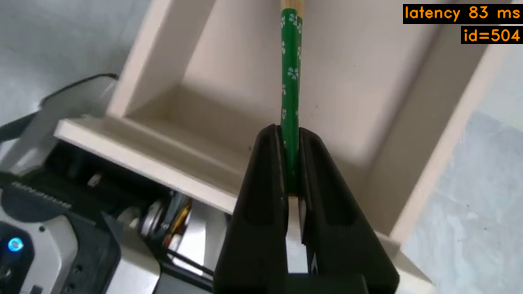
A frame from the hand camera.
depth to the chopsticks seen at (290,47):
13.1 centimeters
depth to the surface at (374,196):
40.6 centimeters
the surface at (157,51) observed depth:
32.7 centimeters
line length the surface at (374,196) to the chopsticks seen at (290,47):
33.2 centimeters
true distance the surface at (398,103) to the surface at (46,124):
66.2 centimeters
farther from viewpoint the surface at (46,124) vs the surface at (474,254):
the surface at (474,254)
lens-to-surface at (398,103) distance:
45.2 centimeters
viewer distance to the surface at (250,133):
45.7 centimeters
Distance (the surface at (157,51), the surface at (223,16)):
15.7 centimeters
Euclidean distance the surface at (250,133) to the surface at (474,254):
88.2 centimeters
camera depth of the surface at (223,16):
44.0 centimeters
